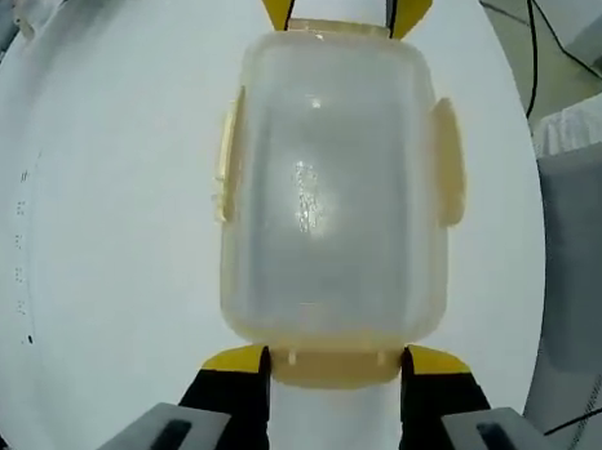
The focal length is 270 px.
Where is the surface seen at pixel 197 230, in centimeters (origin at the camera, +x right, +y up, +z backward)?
(-7.9, -0.4, -19.7)

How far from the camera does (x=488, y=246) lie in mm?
180

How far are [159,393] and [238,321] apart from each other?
117 millimetres

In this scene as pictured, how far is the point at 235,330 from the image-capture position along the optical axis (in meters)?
0.187

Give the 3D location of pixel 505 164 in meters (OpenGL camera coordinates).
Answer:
(0.177, 0.054, -0.185)

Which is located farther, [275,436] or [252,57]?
[252,57]

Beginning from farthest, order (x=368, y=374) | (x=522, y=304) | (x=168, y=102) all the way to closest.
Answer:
(x=168, y=102)
(x=522, y=304)
(x=368, y=374)

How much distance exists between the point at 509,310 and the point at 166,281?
0.284m

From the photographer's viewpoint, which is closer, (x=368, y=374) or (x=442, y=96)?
(x=368, y=374)

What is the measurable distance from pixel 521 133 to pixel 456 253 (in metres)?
0.143

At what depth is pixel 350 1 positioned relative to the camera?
0.212 metres

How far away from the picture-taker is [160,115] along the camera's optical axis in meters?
0.210

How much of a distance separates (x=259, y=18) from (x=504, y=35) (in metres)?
1.630

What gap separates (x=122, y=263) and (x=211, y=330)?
0.325ft

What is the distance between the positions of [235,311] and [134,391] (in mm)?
150

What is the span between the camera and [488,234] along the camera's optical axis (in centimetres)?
18.1

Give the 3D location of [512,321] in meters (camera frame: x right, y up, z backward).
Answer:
(0.178, -0.086, -0.171)

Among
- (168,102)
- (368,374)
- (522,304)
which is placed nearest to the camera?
(368,374)

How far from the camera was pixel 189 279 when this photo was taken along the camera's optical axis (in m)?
0.193

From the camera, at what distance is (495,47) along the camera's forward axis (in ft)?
0.647

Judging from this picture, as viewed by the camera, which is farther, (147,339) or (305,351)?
(147,339)

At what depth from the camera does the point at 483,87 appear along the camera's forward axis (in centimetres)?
19.3

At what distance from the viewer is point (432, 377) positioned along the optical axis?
7.7 centimetres
